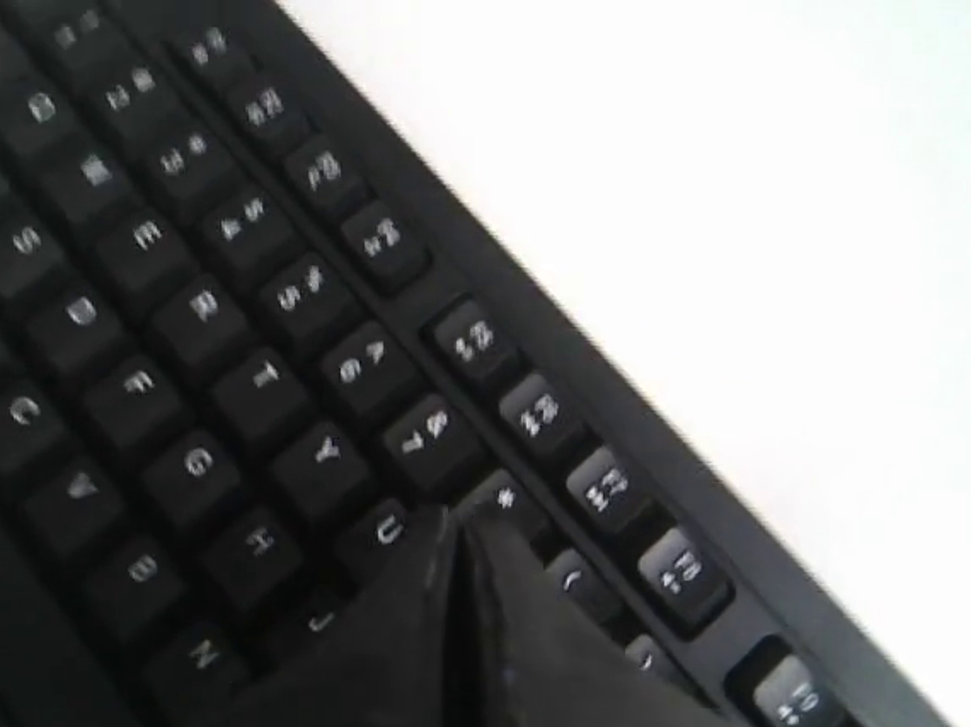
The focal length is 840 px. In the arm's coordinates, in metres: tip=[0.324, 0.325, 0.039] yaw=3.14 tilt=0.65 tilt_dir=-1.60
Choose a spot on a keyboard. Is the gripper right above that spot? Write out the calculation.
Keyboard: at (160, 326)
Where the gripper would land: (448, 614)
Offset right in the image ≈ -0.056 m
Offset up in the image ≈ 0.053 m
Image right, in the arm's axes = (cos(yaw), sin(yaw)) = (cos(3.14), sin(3.14)) = (-1.000, 0.002)
Image up, in the arm's axes = (-sin(yaw), cos(yaw)) = (-0.002, -1.000)
Move = offset right * image right + offset up * image up = -0.056 * (-1.000, 0.002) + 0.053 * (-0.002, -1.000) = (0.056, -0.053) m
Target = tip + move = (0.324, 0.325) + (0.056, -0.053) = (0.380, 0.272) m
Length of the move = sqrt(0.056^2 + (-0.053)^2) = 0.077 m
Lined up (within 0.02 m)? 0.077 >= 0.02, so no
